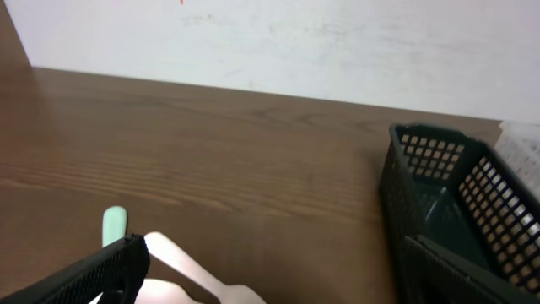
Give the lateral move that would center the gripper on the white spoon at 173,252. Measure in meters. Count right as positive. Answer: -0.096
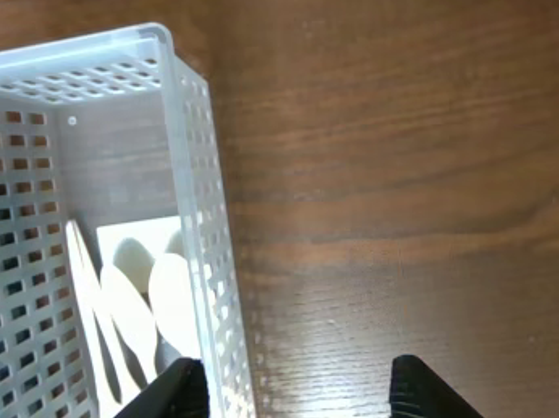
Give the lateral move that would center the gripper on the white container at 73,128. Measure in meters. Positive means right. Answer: -0.137
